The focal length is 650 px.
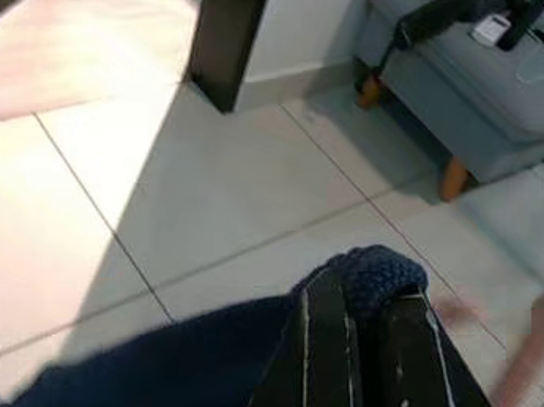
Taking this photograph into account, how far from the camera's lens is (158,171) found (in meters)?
1.21

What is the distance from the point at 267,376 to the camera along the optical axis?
0.264 ft

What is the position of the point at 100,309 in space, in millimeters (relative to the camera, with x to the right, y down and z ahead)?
(-265, 165, 1007)

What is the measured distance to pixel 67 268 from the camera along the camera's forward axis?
3.386 feet

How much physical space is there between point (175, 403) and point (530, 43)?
4.385ft

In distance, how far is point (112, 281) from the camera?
1.04 m

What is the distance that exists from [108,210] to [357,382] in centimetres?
108.3

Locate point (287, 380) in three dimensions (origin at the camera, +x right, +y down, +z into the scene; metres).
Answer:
(0.002, 0.022, 0.079)

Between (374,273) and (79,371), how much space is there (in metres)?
0.08

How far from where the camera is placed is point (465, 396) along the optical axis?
0.08 meters

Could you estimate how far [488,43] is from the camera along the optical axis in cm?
121.8

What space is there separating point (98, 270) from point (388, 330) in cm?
100.9

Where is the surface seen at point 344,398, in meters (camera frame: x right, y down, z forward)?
(0.009, 0.023, 0.075)

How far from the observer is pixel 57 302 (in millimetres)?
995

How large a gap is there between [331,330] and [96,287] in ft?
3.25

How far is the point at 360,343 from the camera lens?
8.8 cm

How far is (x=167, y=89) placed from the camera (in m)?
1.35

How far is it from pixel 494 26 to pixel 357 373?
129.7 centimetres
